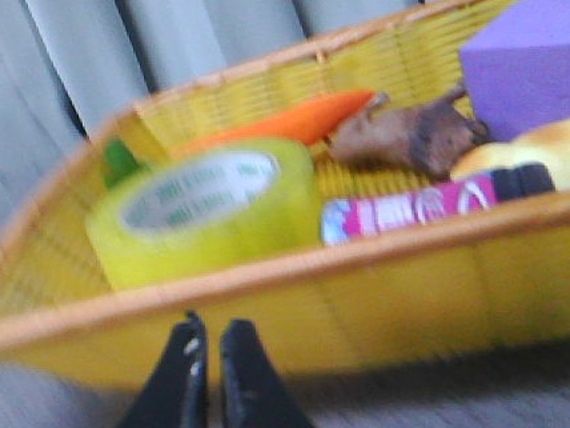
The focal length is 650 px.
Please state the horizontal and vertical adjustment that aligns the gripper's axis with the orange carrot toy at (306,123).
Move 6.7 cm to the right and 3.1 cm down.
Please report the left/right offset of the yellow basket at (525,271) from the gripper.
Close to 9.2 cm to the right.
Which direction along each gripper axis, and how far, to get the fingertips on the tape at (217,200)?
Using the gripper's own axes, the move from the fingertips to the tape at (217,200) is 1.1 cm to the right, 6.0 cm down and 23.3 cm forward.
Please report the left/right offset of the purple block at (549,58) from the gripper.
Close to 16.3 cm to the right.
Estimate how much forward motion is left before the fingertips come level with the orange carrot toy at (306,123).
I'd say 28.9 cm.
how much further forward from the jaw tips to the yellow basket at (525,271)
Roughly 6.7 cm ahead of the tips.
